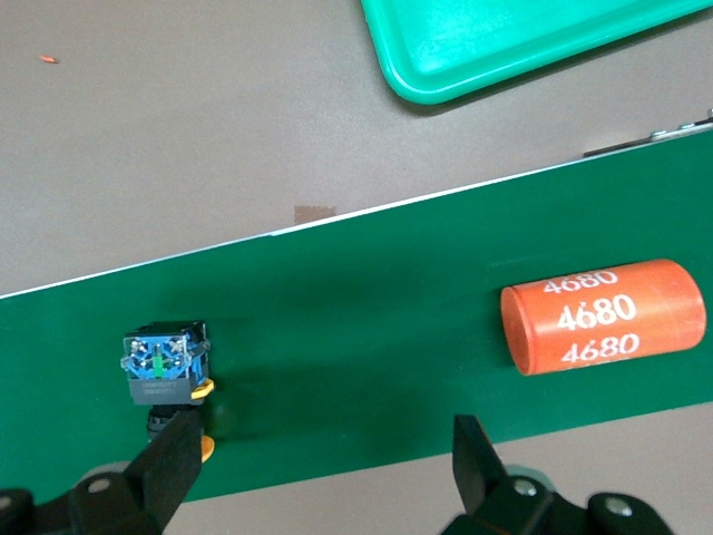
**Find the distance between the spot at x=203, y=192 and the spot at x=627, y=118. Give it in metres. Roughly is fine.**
Close to 0.29 m.

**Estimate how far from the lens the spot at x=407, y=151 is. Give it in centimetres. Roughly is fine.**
Approximately 29 cm.

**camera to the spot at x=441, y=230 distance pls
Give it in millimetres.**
Around 232 mm.

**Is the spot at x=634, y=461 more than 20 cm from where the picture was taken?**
yes

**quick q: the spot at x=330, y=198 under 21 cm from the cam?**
no

